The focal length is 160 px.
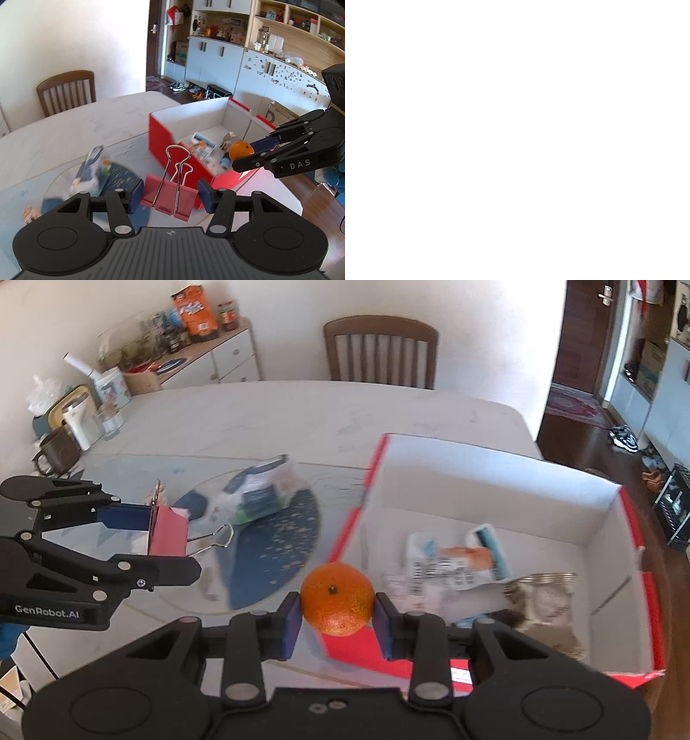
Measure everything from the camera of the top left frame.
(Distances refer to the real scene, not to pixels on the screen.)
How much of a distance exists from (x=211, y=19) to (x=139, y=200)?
2929mm

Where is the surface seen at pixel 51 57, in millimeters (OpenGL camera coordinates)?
(-830, 601, -778)

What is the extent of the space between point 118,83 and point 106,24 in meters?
0.533

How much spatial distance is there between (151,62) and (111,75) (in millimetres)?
2126

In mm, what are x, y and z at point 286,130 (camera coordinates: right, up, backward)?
(151, 16, -171)

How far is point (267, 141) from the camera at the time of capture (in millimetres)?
189

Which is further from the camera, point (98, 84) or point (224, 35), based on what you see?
point (224, 35)

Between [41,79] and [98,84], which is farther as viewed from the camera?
[98,84]

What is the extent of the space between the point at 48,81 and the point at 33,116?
1.046ft

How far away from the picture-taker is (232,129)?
50.5 centimetres

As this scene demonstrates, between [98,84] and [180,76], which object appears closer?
[98,84]

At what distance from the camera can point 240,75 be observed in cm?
180.8

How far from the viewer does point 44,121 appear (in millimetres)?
483

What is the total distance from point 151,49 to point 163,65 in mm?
440

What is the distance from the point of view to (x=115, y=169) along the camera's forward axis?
14.20 inches

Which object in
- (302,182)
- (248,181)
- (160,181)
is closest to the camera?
(160,181)

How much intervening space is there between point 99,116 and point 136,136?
0.178m

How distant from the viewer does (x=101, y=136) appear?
0.446 meters

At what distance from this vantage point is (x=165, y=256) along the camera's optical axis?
0.140ft

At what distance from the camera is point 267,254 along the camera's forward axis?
3.7cm

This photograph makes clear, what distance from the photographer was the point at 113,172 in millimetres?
353

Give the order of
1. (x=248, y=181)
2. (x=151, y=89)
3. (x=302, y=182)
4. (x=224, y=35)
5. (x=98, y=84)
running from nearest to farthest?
1. (x=248, y=181)
2. (x=98, y=84)
3. (x=302, y=182)
4. (x=224, y=35)
5. (x=151, y=89)

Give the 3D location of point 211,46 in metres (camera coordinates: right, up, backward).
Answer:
(0.583, 1.392, -1.970)
